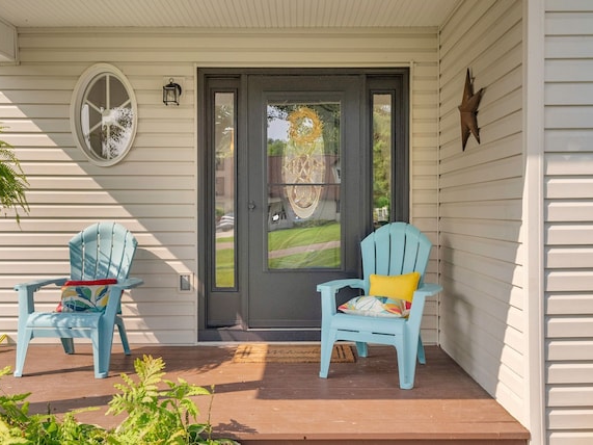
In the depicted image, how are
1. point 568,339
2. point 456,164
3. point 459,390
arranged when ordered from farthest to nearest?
point 456,164 > point 459,390 > point 568,339

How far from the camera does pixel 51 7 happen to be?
375 centimetres

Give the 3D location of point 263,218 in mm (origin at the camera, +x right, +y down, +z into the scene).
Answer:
(-253, -28, 4250)

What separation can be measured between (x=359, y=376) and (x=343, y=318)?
374 mm

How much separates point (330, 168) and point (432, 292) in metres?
1.38

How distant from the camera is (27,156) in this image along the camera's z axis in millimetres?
4185

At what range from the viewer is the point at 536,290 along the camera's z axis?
2.58 metres

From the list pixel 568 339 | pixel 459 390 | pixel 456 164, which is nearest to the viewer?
pixel 568 339

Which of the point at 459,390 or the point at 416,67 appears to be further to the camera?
the point at 416,67

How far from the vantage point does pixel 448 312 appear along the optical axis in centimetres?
391

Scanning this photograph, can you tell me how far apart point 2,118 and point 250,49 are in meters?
1.91

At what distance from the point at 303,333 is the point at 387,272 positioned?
2.81 feet

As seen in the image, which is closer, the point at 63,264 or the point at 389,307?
the point at 389,307

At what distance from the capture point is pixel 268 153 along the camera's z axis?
4253 mm

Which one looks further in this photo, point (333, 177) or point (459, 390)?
point (333, 177)

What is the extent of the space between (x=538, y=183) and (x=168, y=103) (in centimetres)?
271

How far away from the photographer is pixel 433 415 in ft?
9.01

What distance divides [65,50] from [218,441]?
318 centimetres

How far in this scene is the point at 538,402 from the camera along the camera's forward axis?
2578mm

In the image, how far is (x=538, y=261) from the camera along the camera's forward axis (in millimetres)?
2574

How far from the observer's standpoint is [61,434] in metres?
2.06

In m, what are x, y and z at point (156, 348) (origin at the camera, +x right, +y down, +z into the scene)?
(-1.03, 0.92, 4.10)

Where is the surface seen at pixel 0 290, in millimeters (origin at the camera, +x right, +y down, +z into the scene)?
(-2207, 507, 4191)
